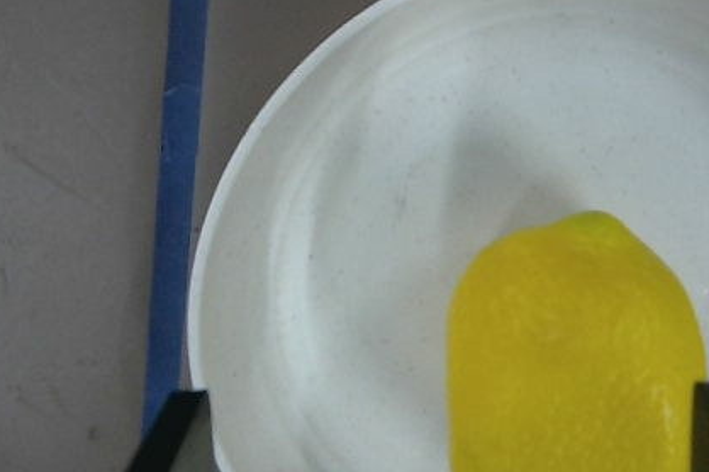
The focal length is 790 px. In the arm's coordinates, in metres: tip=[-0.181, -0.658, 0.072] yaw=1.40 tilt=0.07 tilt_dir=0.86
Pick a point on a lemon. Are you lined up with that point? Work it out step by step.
Lemon: pixel (575, 338)
Where the gripper would land: (417, 288)
Error right in the image: about 0.030 m
Error up in the image: about 0.007 m (measured parallel to the ground, though from here the point appears below the landing spot)
Image right, in the arm's axes = (cos(yaw), sin(yaw)) = (cos(1.40), sin(1.40)) = (0.170, 0.985)
Image up, in the arm's axes = (-sin(yaw), cos(yaw)) = (-0.985, 0.170)
Move = error right * image right + error up * image up = 0.030 * (0.170, 0.985) + 0.007 * (-0.985, 0.170) = (-0.002, 0.031) m
Target = tip + move = (-0.181, -0.658) + (-0.002, 0.031) = (-0.183, -0.627) m
Length of the move = sqrt((-0.002)^2 + 0.031^2) = 0.031 m
Lined up (within 0.02 m)? 0.031 >= 0.02, so no
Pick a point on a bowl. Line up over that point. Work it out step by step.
Bowl: pixel (650, 84)
Where the gripper would land: (417, 288)
Error right in the image: about 0.065 m
Error up in the image: about 0.057 m
Image right, in the arm's axes = (cos(yaw), sin(yaw)) = (cos(1.40), sin(1.40)) = (0.170, 0.985)
Image up, in the arm's axes = (-sin(yaw), cos(yaw)) = (-0.985, 0.170)
Move = error right * image right + error up * image up = 0.065 * (0.170, 0.985) + 0.057 * (-0.985, 0.170) = (-0.045, 0.074) m
Target = tip + move = (-0.181, -0.658) + (-0.045, 0.074) = (-0.226, -0.584) m
Length of the move = sqrt((-0.045)^2 + 0.074^2) = 0.087 m
Lined up before the move (within 0.02 m)? 0.087 >= 0.02, so no
